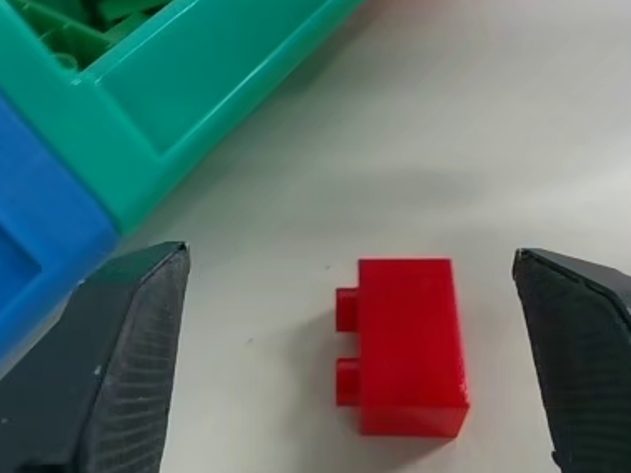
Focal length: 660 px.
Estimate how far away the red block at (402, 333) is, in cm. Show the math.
Real size ≈ 3.5 cm
Endpoints: (402, 258), (402, 437)
Size in the image = 437 − 258 = 179 px
Distance from the camera = focal length × real size ÷ size in the image = 660 × 3.5 ÷ 179 = 12.9 cm
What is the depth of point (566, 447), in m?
0.086
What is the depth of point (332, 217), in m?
0.165
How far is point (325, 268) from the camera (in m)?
0.156
